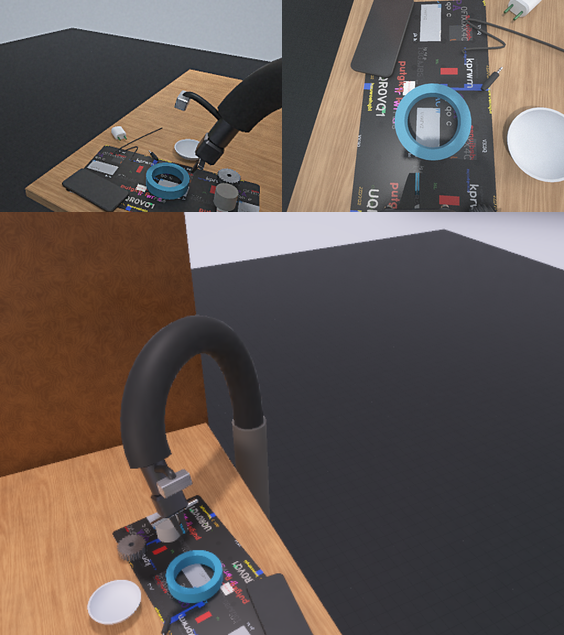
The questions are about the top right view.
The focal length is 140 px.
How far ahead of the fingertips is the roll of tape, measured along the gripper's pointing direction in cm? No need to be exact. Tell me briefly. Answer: 6 centimetres.
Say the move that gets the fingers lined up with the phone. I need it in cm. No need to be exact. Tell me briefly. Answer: About 6 centimetres left and 15 centimetres up.
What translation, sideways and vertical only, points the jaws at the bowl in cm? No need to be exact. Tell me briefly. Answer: The move is 17 centimetres right and 0 centimetres up.
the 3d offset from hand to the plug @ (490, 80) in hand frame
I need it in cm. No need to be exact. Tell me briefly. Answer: To get to the plug @ (490, 80): 11 centimetres right, 8 centimetres up and 9 centimetres forward.
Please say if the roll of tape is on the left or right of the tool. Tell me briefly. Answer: Hmm, right.
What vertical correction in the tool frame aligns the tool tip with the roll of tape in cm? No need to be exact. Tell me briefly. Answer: Offset is 5 centimetres up.
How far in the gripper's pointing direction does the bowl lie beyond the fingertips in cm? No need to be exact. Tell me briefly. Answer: Around 5 centimetres to go.
